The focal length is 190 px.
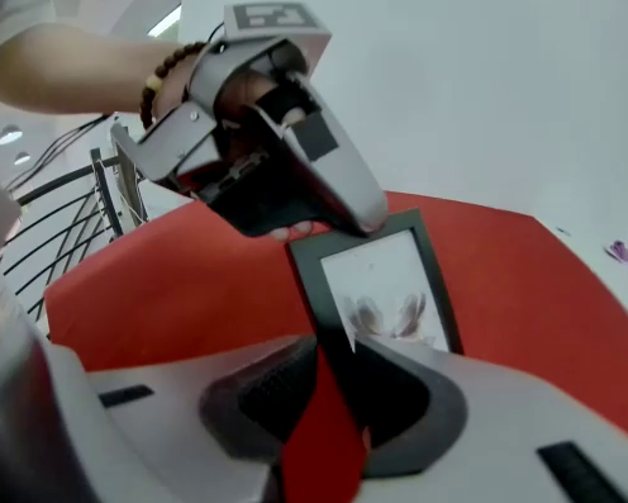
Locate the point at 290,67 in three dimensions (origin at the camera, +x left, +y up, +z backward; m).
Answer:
(0.019, 0.128, -0.101)

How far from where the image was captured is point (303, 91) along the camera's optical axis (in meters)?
0.106

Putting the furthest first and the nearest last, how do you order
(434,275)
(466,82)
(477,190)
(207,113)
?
(477,190)
(466,82)
(434,275)
(207,113)

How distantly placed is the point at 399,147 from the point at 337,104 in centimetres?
25.7

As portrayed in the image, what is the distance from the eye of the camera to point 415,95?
1.421ft

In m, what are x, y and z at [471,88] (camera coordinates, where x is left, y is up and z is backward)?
(-0.468, 0.493, -0.346)

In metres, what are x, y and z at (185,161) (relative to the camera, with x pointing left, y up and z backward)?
(0.090, 0.060, -0.112)

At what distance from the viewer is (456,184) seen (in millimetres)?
518

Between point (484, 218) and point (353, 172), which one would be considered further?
point (484, 218)

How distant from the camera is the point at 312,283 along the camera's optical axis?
12.9 centimetres

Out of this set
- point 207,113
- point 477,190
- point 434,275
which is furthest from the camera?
point 477,190

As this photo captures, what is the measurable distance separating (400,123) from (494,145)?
320 mm

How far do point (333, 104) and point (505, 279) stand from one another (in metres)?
0.682

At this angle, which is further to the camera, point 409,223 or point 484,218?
point 484,218

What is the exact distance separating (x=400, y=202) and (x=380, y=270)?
0.478 meters

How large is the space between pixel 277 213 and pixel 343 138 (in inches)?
2.97

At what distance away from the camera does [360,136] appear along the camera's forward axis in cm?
56.8

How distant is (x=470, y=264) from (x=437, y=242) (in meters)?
0.079

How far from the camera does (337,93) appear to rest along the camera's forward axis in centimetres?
51.8

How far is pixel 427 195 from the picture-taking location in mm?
579

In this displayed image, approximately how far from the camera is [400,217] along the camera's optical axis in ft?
0.459

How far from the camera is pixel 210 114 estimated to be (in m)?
0.105
